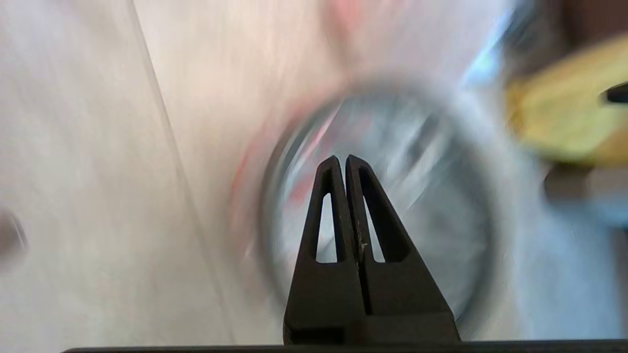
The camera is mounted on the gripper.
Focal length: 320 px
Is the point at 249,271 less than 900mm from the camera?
yes
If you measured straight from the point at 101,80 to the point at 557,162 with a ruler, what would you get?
Looks like 1018mm.
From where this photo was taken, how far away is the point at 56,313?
It's 385mm away.
